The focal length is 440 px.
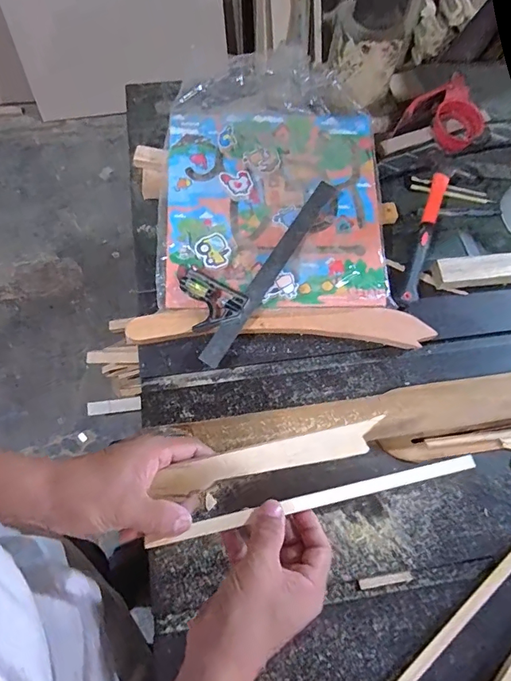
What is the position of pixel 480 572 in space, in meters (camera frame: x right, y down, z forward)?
(0.254, 0.262, 0.494)

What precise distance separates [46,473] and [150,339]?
0.841 ft

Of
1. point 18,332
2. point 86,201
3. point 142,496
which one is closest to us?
point 142,496

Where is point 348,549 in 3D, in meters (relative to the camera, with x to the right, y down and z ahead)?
(0.106, 0.237, 0.495)

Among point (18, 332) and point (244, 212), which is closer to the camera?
point (244, 212)

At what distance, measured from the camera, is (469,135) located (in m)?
0.704

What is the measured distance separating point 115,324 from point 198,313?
0.965 metres

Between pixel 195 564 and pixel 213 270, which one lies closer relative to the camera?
pixel 195 564

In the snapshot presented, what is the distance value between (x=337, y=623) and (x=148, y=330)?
1.321 ft

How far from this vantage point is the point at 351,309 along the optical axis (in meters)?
0.584

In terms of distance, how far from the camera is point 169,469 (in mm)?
378

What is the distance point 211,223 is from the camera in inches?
23.81

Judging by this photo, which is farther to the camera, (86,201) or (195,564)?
(86,201)

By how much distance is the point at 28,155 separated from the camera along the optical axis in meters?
1.730

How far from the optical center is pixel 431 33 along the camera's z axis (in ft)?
5.220

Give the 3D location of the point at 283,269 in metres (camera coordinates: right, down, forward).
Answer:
(0.038, -0.094, 0.579)

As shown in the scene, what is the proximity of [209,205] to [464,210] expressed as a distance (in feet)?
1.273

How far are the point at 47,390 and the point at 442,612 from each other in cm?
130.9

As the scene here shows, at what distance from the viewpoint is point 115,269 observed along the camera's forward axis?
61.92 inches

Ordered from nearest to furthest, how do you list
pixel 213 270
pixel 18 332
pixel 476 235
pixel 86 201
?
pixel 213 270
pixel 476 235
pixel 18 332
pixel 86 201

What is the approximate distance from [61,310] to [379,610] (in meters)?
1.368

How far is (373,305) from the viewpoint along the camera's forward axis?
1.923 feet

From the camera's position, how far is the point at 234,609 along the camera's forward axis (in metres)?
0.318
